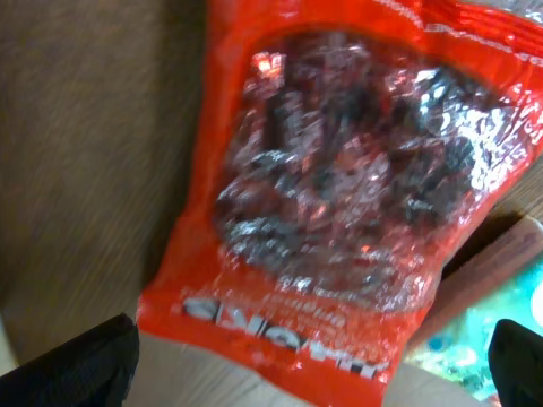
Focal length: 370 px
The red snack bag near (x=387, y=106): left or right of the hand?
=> right
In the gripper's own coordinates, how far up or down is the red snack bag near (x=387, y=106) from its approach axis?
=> 0.053 metres up
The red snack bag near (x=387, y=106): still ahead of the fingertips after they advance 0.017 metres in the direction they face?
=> Yep
